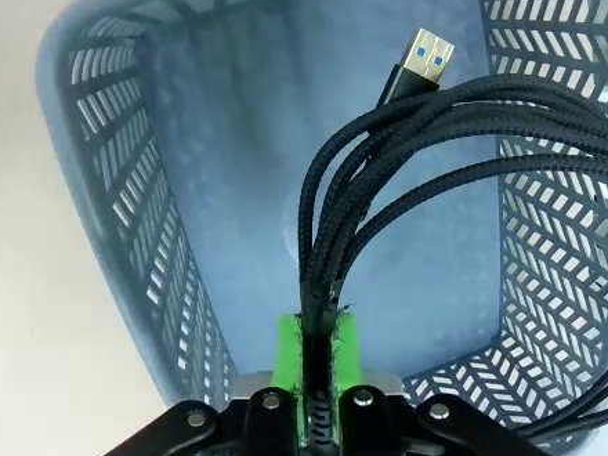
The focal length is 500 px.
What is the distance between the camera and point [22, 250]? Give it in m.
0.272
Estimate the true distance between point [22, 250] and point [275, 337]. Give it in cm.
17.1
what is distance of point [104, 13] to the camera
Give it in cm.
12.8
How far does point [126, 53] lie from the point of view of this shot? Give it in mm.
223
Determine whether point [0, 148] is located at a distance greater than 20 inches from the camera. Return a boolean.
false
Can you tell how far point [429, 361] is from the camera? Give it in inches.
14.2
